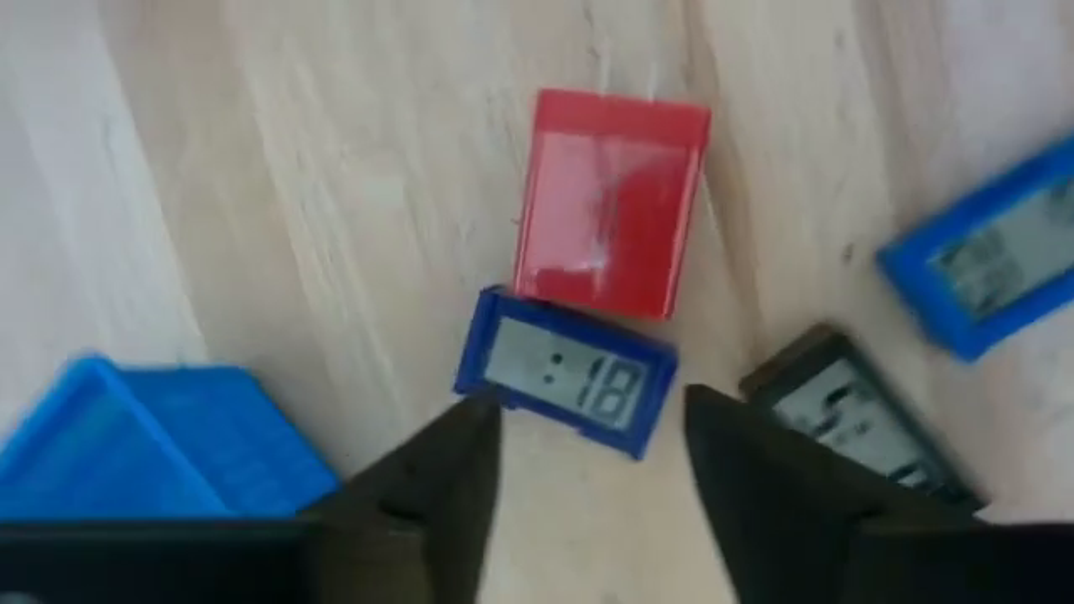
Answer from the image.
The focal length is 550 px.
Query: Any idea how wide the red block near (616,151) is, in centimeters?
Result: 4.3 cm
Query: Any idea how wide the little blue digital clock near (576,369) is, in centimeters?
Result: 3.4 cm
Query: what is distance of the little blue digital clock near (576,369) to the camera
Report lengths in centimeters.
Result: 16.5 cm
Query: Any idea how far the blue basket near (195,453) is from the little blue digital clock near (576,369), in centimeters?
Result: 10.8 cm
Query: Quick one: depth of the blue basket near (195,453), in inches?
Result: 5.7 in
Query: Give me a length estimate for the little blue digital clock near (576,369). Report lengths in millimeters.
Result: 62 mm
